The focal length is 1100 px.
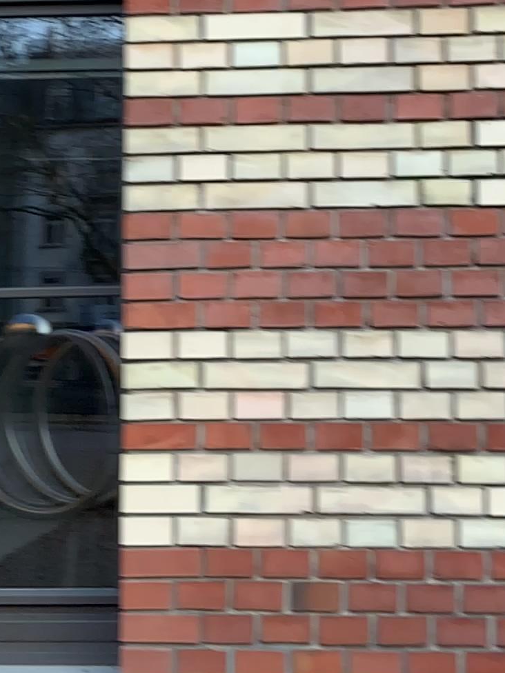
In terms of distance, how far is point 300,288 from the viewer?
2601 mm

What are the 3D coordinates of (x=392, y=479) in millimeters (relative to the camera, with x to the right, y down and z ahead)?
(326, 329, 2580)

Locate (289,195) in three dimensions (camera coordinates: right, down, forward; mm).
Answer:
(89, -336, 2607)

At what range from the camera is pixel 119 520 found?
264 cm

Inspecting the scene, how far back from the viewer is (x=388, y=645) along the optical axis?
2579mm

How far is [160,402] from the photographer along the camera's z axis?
2632mm

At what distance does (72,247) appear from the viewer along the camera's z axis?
292 centimetres

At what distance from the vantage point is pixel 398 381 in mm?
2578

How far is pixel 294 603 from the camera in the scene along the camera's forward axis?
8.53 ft

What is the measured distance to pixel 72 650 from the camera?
112 inches

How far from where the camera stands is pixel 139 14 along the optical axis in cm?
264

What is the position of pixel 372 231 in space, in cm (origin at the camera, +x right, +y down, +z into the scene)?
(28, -25, 258)
